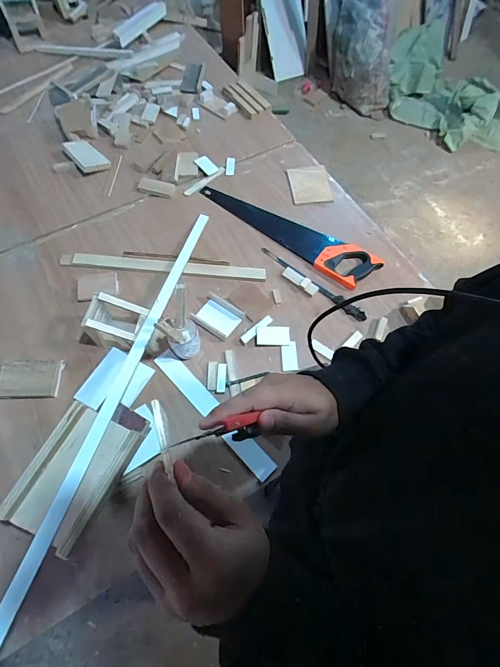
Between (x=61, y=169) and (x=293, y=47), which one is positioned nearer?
(x=61, y=169)

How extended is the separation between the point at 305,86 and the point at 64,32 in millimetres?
1644

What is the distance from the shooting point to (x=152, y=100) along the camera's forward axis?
3.641 ft

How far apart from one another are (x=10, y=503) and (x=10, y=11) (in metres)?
1.61

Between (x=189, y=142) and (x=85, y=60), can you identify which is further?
(x=85, y=60)

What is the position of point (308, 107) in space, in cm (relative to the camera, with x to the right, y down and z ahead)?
(39.6, -153.6, 231.7)

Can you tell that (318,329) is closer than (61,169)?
Yes

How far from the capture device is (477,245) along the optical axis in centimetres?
193.5

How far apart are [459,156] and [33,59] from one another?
7.785ft

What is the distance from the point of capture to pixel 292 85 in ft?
7.74

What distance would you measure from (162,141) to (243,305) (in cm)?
61.1

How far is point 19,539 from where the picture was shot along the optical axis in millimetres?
609

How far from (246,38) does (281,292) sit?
2109 millimetres

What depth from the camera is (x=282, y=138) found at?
1.06m

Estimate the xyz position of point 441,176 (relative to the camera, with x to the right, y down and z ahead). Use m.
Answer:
(1.193, -0.978, 2.127)

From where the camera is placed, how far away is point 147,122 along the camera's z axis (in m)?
1.07

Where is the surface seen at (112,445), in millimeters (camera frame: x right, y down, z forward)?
(-228, 187, 567)

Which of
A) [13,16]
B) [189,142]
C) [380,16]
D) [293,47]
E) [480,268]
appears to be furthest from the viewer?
[293,47]

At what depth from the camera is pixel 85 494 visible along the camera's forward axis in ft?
1.78

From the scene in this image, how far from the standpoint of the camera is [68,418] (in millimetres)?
579

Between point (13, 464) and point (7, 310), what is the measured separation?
352mm

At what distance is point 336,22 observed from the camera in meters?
2.16

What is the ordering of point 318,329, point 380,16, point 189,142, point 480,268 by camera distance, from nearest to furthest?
point 318,329 < point 189,142 < point 480,268 < point 380,16
